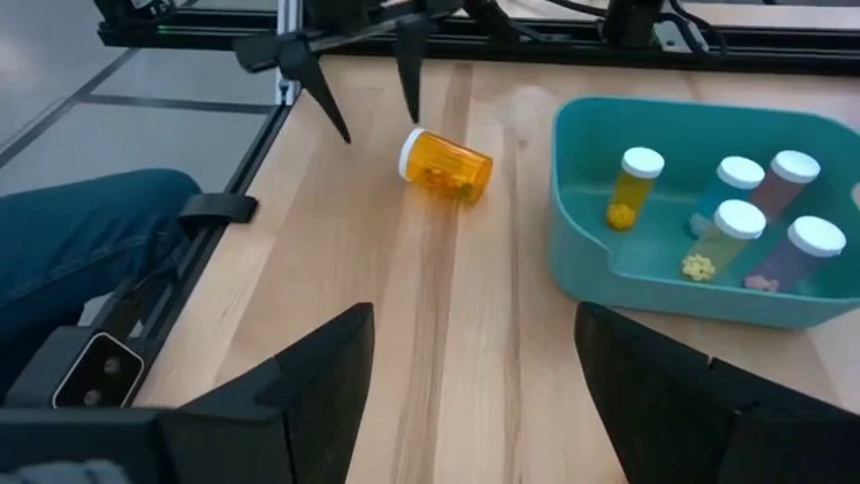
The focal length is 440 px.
1. i need the depth for the orange medicine bottle
A. 34.7 cm B. 18.2 cm
A
2. the orange medicine bottle how wide
A. 15.0 cm B. 7.8 cm C. 4.0 cm
C
3. Length of the orange medicine bottle?
A. 7.3 cm B. 15.5 cm
A
4. Where along the depth axis is the white cap located at (816, 235), counting from the camera?
A. 25.0 cm B. 16.7 cm
A
